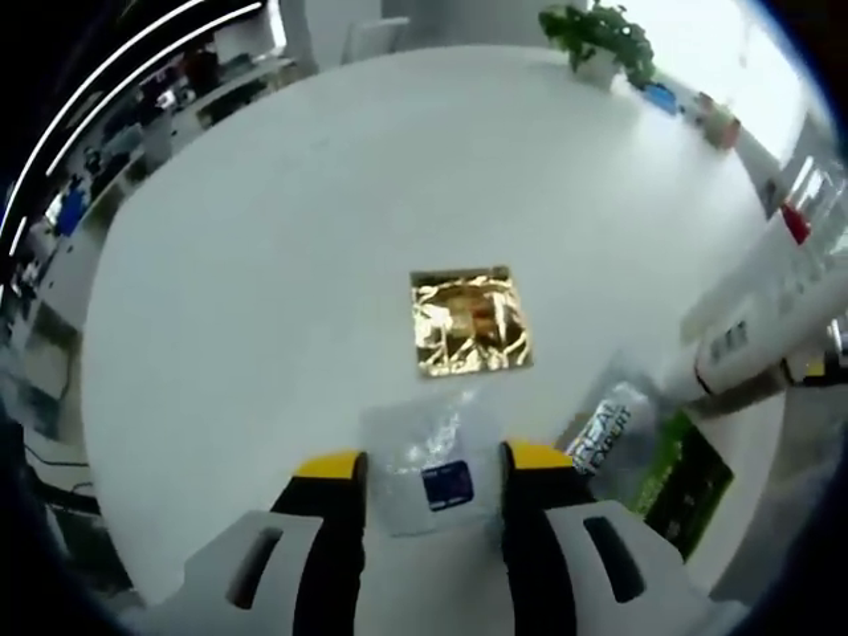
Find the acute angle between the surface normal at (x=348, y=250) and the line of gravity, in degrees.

approximately 0°

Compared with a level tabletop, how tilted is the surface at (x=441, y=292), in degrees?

approximately 0°

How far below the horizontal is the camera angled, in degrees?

approximately 62°

